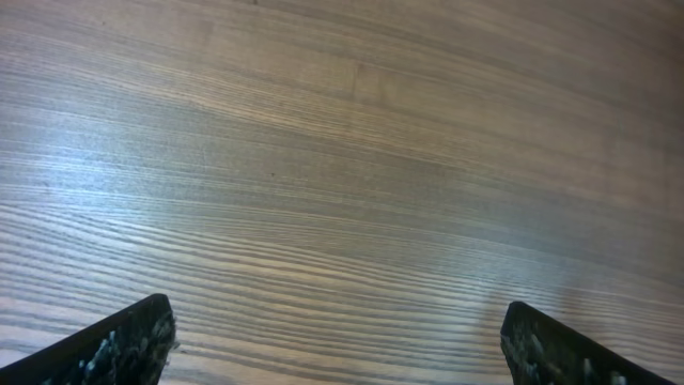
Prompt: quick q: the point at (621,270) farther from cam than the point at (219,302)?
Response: yep

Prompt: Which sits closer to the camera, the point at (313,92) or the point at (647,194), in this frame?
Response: point at (313,92)

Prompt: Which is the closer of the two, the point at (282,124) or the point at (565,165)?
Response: point at (282,124)

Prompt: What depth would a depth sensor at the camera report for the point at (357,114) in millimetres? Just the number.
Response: 390

